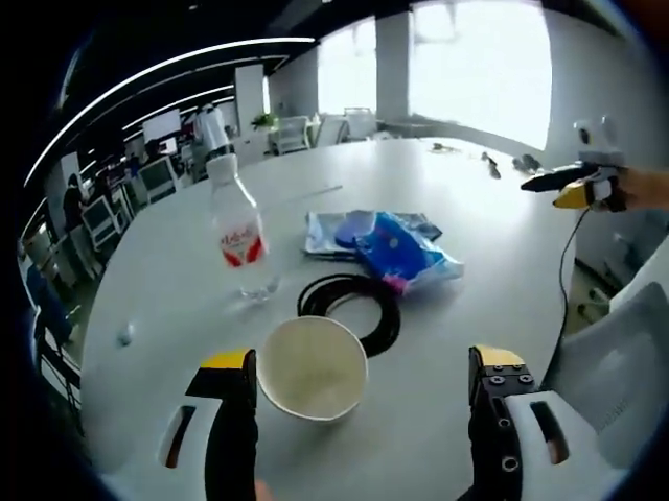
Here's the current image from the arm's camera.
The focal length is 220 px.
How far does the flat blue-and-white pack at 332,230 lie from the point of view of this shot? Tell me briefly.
Approximately 37.2 centimeters.
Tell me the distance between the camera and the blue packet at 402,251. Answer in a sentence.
I'd estimate 28.4 centimeters.
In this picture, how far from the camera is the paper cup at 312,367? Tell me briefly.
Estimated at 16.1 centimeters.
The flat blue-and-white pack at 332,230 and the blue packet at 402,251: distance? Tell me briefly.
Best guess: 13.9 centimeters.
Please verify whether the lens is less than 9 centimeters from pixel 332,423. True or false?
False.
